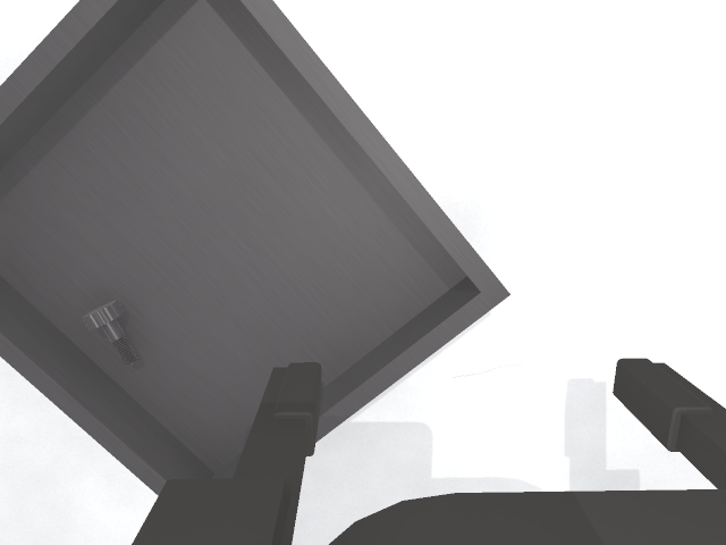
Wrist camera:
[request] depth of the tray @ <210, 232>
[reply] Around 0.167 m
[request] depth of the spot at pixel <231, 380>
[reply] Around 0.181 m
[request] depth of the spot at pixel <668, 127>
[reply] Around 0.161 m
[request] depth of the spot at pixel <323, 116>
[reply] Around 0.157 m
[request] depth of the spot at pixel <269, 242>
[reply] Around 0.168 m
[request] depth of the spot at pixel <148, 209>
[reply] Around 0.165 m
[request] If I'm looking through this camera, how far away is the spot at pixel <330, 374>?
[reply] Around 0.181 m
